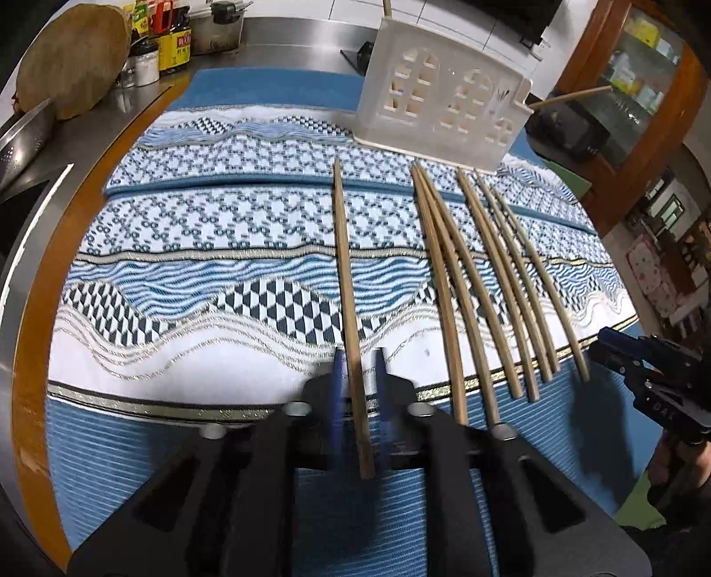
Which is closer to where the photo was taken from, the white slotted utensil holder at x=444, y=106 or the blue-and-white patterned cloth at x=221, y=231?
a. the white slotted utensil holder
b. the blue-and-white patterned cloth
b
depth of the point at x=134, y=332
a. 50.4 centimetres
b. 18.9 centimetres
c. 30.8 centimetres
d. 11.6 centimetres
d
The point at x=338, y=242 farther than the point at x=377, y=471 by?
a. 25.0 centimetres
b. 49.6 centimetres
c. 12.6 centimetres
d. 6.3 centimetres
d
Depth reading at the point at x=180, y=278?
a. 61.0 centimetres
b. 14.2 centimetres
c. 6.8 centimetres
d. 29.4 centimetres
b
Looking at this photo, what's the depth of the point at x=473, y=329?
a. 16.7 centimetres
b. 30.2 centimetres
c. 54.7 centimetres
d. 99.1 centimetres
a
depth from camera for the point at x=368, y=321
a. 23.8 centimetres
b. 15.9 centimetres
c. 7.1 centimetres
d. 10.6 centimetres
b
